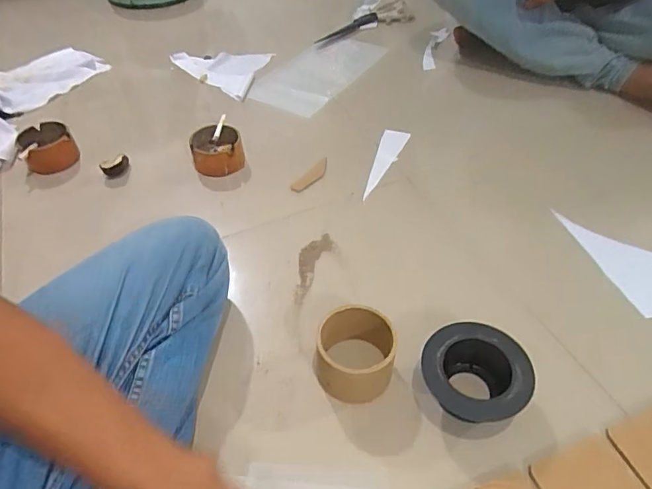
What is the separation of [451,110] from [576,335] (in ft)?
1.630

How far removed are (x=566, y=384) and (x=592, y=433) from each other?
0.053 meters

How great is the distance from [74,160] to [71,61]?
0.406 m

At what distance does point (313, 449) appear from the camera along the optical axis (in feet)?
1.655

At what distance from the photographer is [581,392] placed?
0.533 m

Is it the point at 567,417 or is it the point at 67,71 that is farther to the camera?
the point at 67,71

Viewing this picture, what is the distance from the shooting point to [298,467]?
0.492m

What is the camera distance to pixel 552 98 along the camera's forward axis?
0.937m

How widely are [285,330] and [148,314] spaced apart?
178mm

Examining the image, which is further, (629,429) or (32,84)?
(32,84)

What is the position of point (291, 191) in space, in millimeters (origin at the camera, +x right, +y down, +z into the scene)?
(-55, -84, 784)

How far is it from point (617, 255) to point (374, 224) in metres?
0.335

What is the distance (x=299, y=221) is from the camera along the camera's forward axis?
0.738m

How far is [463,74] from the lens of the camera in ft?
3.423

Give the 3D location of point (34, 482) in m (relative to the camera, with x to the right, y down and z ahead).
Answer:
(-0.219, 0.179, 0.371)

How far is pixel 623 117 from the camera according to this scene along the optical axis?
0.870m

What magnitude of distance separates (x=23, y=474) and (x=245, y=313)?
0.303 meters

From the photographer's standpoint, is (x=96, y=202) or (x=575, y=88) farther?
(x=575, y=88)

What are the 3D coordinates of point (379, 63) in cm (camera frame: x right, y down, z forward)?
(11.6, -39.4, 107.4)

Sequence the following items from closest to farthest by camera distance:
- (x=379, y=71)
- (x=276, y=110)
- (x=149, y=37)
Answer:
(x=276, y=110) → (x=379, y=71) → (x=149, y=37)

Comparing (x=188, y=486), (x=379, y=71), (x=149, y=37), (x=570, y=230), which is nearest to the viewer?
(x=188, y=486)

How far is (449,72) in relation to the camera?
1.056m

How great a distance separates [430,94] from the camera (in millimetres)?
1012
